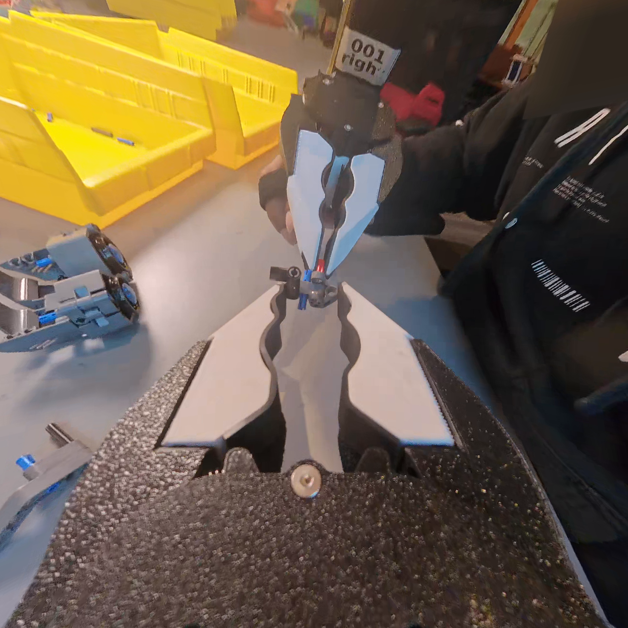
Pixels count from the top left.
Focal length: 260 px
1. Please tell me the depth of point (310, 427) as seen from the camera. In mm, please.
That's 179 millimeters.
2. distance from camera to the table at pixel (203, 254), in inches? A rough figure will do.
Approximately 11 inches.
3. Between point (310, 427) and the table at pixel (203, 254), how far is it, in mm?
Approximately 196 millimeters.
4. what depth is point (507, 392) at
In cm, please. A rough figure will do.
It's about 21 centimeters away.
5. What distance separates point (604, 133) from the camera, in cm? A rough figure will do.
18 centimeters.
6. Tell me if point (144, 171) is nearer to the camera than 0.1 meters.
No.
